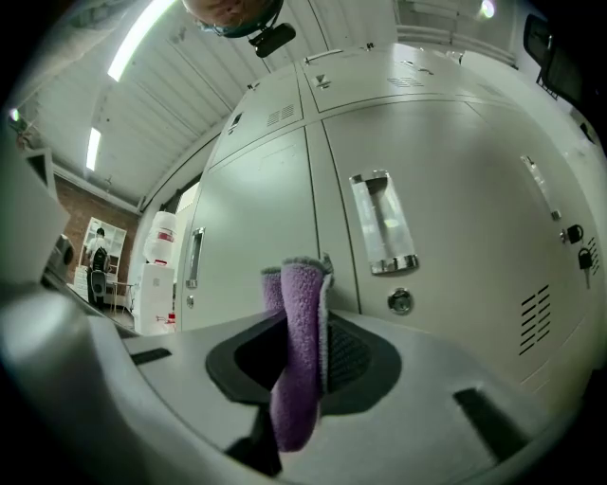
(1) depth from camera for the handle @ (384, 223)
Solution: 4.8 in
(2) Estimate how far from the lens the spot at (305, 158) is.
Solution: 7.2 in
(3) From this vantage point, how far off is the spot at (340, 181)?
Solution: 6.0 in
(4) What is the Euclidean distance between the round lock @ (400, 301) and the handle @ (384, 223)?
Solution: 2.8 in
(5) Report the point-to-point distance between the cloth @ (295, 317) and the spot at (304, 122).
Solution: 11.4 in
(6) Report the point-to-point distance between the spot at (344, 158) and the spot at (340, 181).
Solution: 1.4 in
(7) Of the spot at (344, 158) and the cloth @ (295, 317), which sits deeper in the scene?
Solution: The spot at (344, 158)
(8) From where this photo was taken, how far away is the spot at (304, 122)?
Solution: 8.5 in
